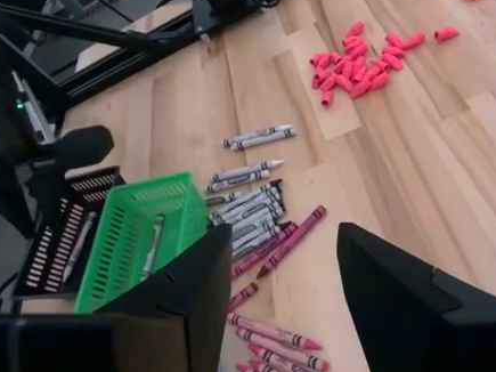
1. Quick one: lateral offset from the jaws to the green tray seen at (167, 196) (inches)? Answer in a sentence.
The off-center distance of the green tray seen at (167, 196) from the gripper centerline is 4.2 inches to the left.
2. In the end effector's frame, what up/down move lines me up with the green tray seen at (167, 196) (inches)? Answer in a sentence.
The up/down move of the end effector in its own frame that lines it up with the green tray seen at (167, 196) is 4.6 inches down.
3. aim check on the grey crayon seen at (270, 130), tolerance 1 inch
No
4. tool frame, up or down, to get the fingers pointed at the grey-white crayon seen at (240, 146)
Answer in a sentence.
To aim directly at the grey-white crayon seen at (240, 146), the end effector must shift, in its own frame, down.
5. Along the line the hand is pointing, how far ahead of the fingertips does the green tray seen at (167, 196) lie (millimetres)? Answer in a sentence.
Ignoring sideways offset, the green tray seen at (167, 196) is ahead of the fingertips along the gripper's axis by 283 millimetres.
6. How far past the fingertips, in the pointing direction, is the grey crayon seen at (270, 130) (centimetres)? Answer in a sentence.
Counting only the direction the gripper points, the grey crayon seen at (270, 130) is ahead of the jaw tips by 32.6 centimetres.
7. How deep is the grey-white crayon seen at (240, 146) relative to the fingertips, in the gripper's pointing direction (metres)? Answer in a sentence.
The forward distance from the fingertips along the gripper's axis to the grey-white crayon seen at (240, 146) is 0.333 metres.
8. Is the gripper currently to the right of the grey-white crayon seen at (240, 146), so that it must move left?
Yes
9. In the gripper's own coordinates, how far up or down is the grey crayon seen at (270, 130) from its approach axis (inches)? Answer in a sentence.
The up/down move of the end effector in its own frame that lines it up with the grey crayon seen at (270, 130) is 2.0 inches down.
